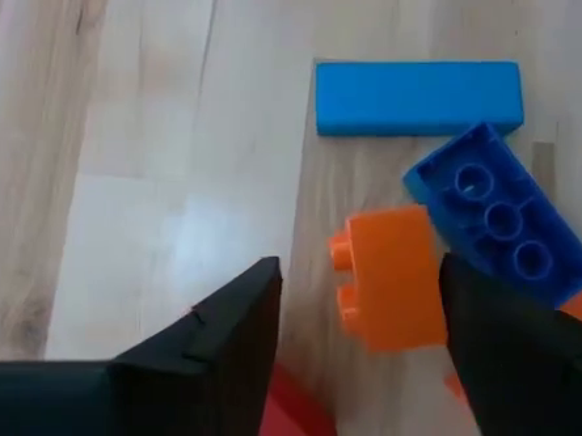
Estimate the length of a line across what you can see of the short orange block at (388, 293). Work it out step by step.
Actual size ≈ 3.2 cm
Edges: (378, 210), (395, 351)
Size in the image = √((395 - 378)² + (351 - 210)²) = 142 px
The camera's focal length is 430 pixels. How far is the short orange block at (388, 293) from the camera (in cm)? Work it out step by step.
Distance = focal length × actual size / size in the image = 430 × 3.2 / 142 = 9.7 cm
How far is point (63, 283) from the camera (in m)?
0.158
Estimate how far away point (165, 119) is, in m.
0.166
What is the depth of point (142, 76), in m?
0.168
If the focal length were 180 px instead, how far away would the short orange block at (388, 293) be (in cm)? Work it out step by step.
Distance = focal length × actual size / size in the image = 180 × 3.2 / 142 = 4.1 cm
